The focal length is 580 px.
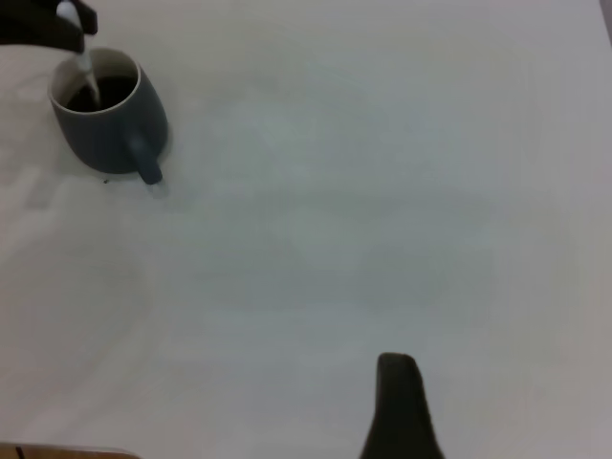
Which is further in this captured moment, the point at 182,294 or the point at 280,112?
the point at 280,112

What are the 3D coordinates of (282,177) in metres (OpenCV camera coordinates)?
(-0.018, -0.055, 0.561)

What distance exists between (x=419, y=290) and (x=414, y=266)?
0.90 inches

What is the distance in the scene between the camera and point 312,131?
589 mm

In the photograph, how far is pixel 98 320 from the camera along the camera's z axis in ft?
1.601

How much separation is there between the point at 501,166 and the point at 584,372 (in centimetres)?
20.5

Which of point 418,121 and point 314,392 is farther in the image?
point 418,121

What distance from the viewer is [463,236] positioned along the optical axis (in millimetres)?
530

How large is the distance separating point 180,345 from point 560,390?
0.305 m

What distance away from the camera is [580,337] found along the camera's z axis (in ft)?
1.590

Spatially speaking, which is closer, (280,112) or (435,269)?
(435,269)

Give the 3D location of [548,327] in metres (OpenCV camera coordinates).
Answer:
(0.206, 0.078, 0.488)

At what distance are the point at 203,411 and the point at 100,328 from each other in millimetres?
113

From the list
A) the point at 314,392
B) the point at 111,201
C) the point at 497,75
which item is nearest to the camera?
the point at 314,392

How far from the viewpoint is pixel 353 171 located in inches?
22.25

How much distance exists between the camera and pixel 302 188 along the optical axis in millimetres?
555

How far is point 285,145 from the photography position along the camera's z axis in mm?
580

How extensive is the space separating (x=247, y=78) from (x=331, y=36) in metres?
0.112

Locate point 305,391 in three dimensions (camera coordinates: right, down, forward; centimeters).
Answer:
(0.4, 12.4, 46.0)

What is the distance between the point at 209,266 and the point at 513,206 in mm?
286

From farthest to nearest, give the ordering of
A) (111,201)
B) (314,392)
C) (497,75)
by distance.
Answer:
(497,75) > (111,201) > (314,392)

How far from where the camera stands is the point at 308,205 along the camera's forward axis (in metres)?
0.546

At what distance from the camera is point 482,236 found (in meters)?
0.530
